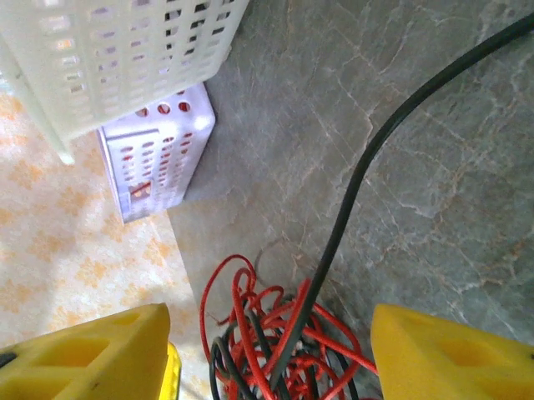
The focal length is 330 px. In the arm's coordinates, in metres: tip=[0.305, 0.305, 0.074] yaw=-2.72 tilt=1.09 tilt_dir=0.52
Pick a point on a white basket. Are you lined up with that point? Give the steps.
White basket: pixel (153, 147)
Spot straight below the gripper: (308, 303)
Offset right in the image ≈ -0.187 m
Offset up in the image ≈ -0.015 m (measured in the arm's xy plane; from this camera angle, the point appears above the landing spot)
Image right, in the arm's axes = (cos(yaw), sin(yaw)) = (cos(-2.72), sin(-2.72)) = (-0.912, -0.409)
Image up, in the arm's axes = (-sin(yaw), cos(yaw)) = (0.409, -0.912)
Move = offset right · image right + offset up · image up = -0.187 · (-0.912, -0.409) + (-0.015) · (0.409, -0.912) = (0.164, 0.090) m
New position = tip + move = (0.305, 0.305) + (0.164, 0.090) = (0.469, 0.395) m
Length of the move = √(0.164² + 0.090²) = 0.187 m
Lined up (within 0.02 m)? 0.187 ≥ 0.02, so no
